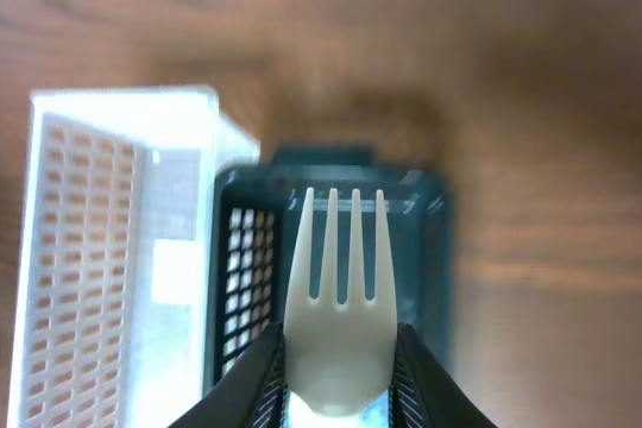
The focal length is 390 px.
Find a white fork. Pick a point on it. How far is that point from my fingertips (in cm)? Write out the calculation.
Where the fingertips would meet: at (335, 354), depth ≈ 9.5 cm
White fork: at (338, 334), depth ≈ 8.8 cm
Forward = object depth - fingertip depth = 8.8 - 9.5 = -0.7 cm
Right of the fingertips ≈ 0.1 cm
Down from the fingertips ≈ -0.7 cm
Straight-line distance = √(forward² + right² + down²) = √((-0.7)² + 0.1² + (-0.7)²) = 1.0 cm
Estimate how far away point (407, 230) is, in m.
0.27
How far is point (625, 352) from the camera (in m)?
0.24
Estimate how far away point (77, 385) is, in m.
0.26
